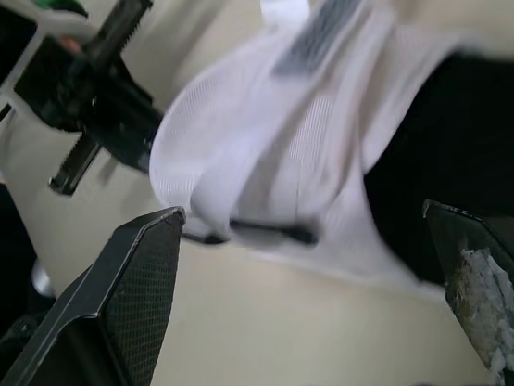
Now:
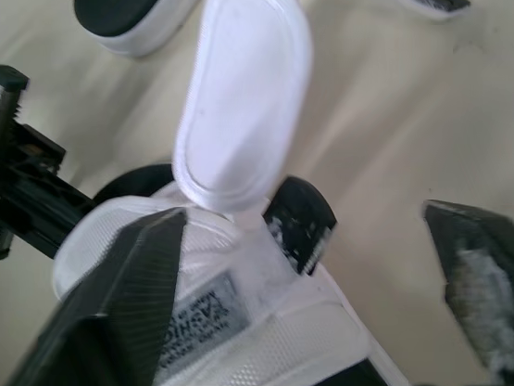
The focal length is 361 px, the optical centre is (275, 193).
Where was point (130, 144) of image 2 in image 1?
[193, 61]
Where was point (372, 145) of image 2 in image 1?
[444, 25]
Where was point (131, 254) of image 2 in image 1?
on the gripper
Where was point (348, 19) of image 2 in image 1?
out of view
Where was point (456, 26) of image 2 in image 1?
out of view
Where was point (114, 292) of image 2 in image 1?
on the gripper
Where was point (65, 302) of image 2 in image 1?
on the gripper
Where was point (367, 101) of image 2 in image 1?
out of view
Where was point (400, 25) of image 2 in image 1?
out of view
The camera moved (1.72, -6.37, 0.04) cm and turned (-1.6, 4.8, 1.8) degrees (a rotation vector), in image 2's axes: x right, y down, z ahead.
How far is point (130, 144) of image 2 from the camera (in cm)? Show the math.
Match in image 1: (193, 61)
Lens distortion: small
With the camera's turn undone = (193, 61) rotated by (1.6, -4.8, -1.8) degrees = (155, 49)
Shift in y = 49 - 144 = -95 px
Pixels from centre = 49 - 193 = -144 px
Depth = (focal length * move down - pixels from centre * move ahead) / shift = (361 * (-6.37) - (-144) * 0.04) / (-95) = (-2299.57 - (-5.76)) / (-95) = -2293.81 / (-95) = 24.1 cm
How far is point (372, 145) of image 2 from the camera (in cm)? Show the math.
Match in image 1: (444, 25)
Lens distortion: small
With the camera's turn undone = (444, 25) rotated by (1.6, -4.8, -1.8) degrees = (405, 14)
Shift in y = 14 - 145 = -131 px
Pixels from centre = 14 - 193 = -179 px
Depth = (focal length * move down - pixels from centre * move ahead) / shift = (361 * (-6.37) - (-179) * 0.04) / (-131) = (-2299.57 - (-7.16)) / (-131) = -2292.41 / (-131) = 17.5 cm
